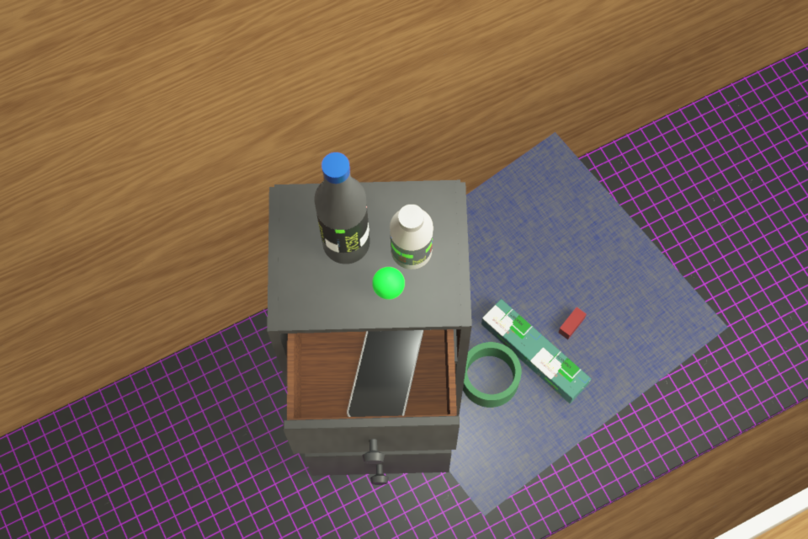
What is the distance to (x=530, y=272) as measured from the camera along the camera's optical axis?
209.9 cm

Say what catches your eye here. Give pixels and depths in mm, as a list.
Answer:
- bottle (342, 211): 1444 mm
- block (571, 323): 2042 mm

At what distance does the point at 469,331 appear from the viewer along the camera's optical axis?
5.180ft

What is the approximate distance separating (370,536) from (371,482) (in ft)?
0.361

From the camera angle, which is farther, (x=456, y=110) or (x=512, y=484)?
(x=456, y=110)

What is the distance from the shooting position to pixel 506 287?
2.090m

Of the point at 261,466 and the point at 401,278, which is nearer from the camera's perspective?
the point at 401,278

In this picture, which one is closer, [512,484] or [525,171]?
[512,484]

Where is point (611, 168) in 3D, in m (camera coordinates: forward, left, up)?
(2.163, -0.354, 0.172)

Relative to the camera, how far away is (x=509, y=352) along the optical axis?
200.2 cm

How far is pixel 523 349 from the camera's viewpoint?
2.016 metres

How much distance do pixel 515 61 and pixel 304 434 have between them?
1.610 meters

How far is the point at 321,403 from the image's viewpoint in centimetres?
168.6

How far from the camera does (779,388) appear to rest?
2029 millimetres

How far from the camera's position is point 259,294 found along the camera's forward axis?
2773 millimetres

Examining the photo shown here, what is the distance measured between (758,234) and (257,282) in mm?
1133

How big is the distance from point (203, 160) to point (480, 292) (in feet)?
3.371

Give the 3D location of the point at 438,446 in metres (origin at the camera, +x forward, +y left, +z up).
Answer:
(1.645, -0.045, -0.230)
